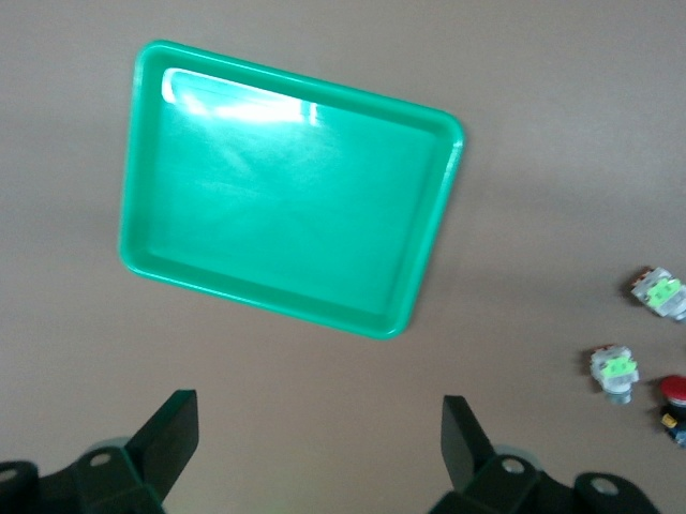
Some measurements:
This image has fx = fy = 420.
Of the spot at (87,484) and the spot at (130,44), the one nearer the lens is the spot at (87,484).
Seen from the camera, the spot at (530,393) lies at a depth of 20.2 inches.
Measured point to point, the spot at (632,186) and the shallow green plastic tray located at (268,305) are 16.3 inches apart.
The photo places the spot at (356,458) at a depth of 21.9 inches.
The range from the camera to the shallow green plastic tray located at (268,305) is 18.6 inches.
Looking through the camera, the spot at (103,166) is about 18.4 inches away.
